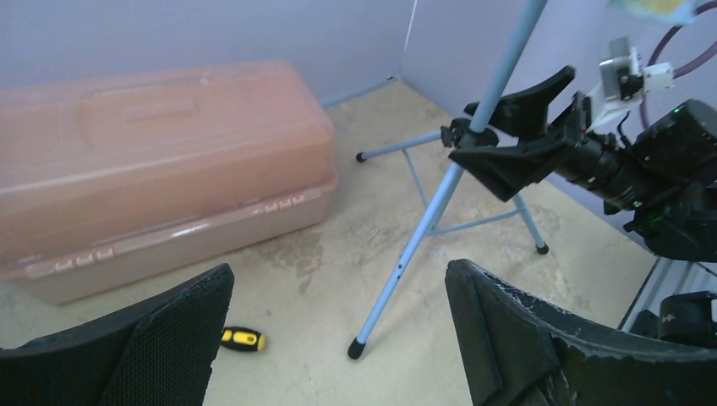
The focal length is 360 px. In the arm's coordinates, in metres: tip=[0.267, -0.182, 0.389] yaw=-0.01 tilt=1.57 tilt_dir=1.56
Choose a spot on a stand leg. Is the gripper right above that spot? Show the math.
Stand leg: at (441, 196)
Where the gripper would land: below the picture
Offset right in the picture: about 0.129 m
Offset up in the picture: about 0.226 m
Picture right, in the arm's axes = (cos(yaw), sin(yaw)) = (cos(-0.01), sin(-0.01)) = (1.000, -0.010)
Picture up, in the arm's axes = (-sin(yaw), cos(yaw)) = (0.010, 1.000)
Move = offset right * picture right + offset up * picture up = 0.129 * (1.000, -0.010) + 0.226 * (0.010, 1.000) = (0.131, 0.225) m
Goal = tip + move = (0.267, -0.182) + (0.131, 0.225) = (0.398, 0.043) m
Distance to move = sqrt(0.131^2 + 0.225^2) = 0.260 m
Lined up (within 0.02 m)? 0.260 >= 0.02, so no
